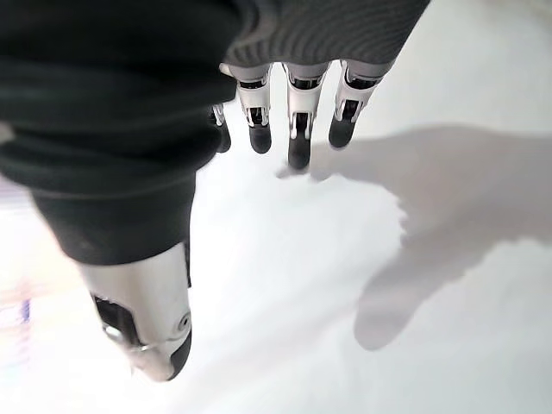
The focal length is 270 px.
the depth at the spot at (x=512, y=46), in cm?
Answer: About 25.2 cm.
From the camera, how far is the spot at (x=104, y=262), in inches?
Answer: Around 2.5 in.
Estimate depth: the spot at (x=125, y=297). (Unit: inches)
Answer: The depth is 2.7 in.
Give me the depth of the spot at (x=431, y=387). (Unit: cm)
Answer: 17.6 cm.
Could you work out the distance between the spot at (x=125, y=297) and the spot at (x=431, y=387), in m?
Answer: Roughly 0.200 m in a straight line.
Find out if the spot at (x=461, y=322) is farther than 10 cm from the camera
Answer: Yes
